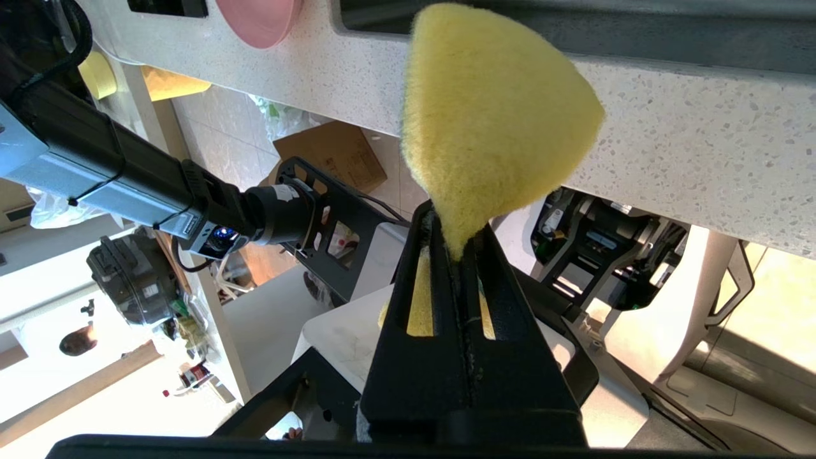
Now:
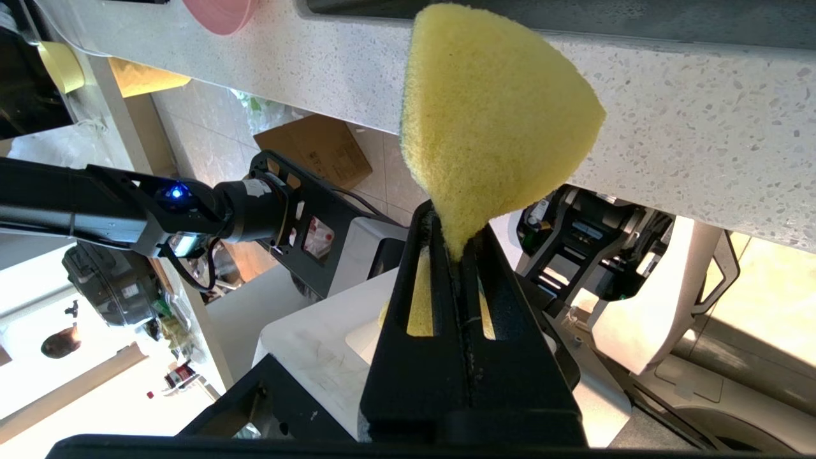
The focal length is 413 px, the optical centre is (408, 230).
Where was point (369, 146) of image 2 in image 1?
[384, 153]
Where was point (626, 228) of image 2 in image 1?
[640, 239]
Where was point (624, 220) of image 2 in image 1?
[638, 230]
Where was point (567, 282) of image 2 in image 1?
[581, 290]
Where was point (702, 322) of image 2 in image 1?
[716, 334]
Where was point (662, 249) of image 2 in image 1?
[676, 260]
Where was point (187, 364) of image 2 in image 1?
[202, 364]
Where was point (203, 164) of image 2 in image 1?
[220, 168]
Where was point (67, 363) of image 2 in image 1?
[83, 361]
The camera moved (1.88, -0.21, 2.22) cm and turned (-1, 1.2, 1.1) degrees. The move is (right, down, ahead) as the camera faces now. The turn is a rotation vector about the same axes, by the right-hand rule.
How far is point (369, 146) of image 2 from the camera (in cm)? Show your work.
Match in image 1: (384, 153)
Lens distortion: small
With the camera's turn undone = (384, 153) rotated by (1, -1.2, -1.1) degrees = (374, 146)
Shift in x = 374 - 369 = 5 px, too small to triangulate
Estimated depth ≈ 169.9 cm
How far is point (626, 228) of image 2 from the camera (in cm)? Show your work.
Match in image 1: (640, 239)
Lens distortion: small
With the camera's turn undone = (640, 239) rotated by (1, -1.2, -1.1) degrees = (629, 227)
Shift in x = 629 - 626 = 3 px, too small to triangulate
Estimated depth ≈ 96.4 cm
